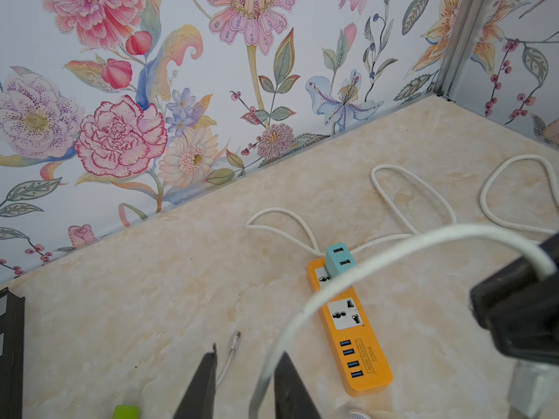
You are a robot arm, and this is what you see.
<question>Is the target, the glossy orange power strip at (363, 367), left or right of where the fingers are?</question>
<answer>I'm going with right.</answer>
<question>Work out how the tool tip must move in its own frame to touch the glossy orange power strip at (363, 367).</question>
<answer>It's 0.130 m to the right, 0.180 m down and 0.128 m forward in the gripper's frame.</answer>
